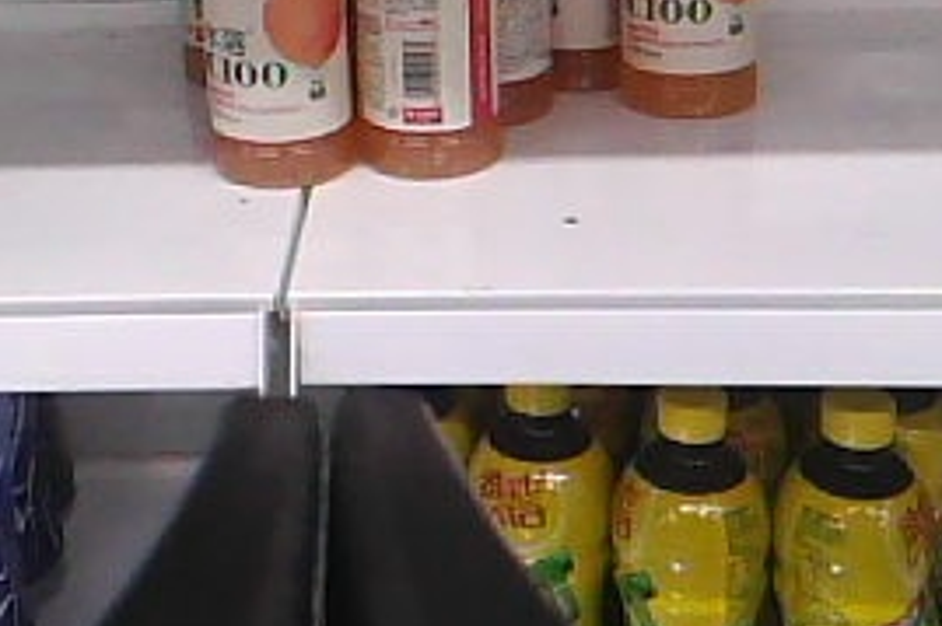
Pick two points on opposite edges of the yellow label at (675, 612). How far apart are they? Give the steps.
True span ≈ 5.5 cm
Endpoints: (625, 609), (755, 617)
Apparent span = √((755 − 625)² + (617 − 609)²) = 130 px
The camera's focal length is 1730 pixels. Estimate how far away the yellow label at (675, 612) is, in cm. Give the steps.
Distance = focal length × true span ÷ apparent span = 1730 × 5.5 ÷ 130 = 73.2 cm
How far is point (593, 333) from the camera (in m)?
0.638
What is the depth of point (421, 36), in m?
0.728
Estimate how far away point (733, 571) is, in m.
0.747
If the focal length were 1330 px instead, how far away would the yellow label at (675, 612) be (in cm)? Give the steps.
Distance = focal length × true span ÷ apparent span = 1330 × 5.5 ÷ 130 = 56.3 cm
